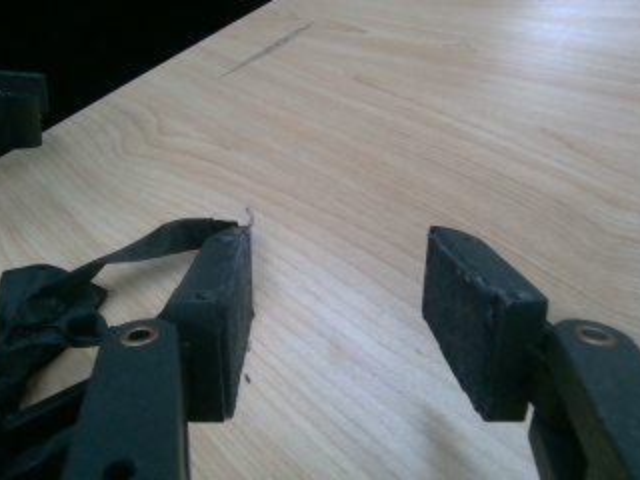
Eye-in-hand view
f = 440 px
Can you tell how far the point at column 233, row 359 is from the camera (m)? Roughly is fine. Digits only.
0.08
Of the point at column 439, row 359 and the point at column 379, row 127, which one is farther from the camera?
point at column 379, row 127
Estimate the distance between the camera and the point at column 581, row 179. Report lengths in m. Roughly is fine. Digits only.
0.18
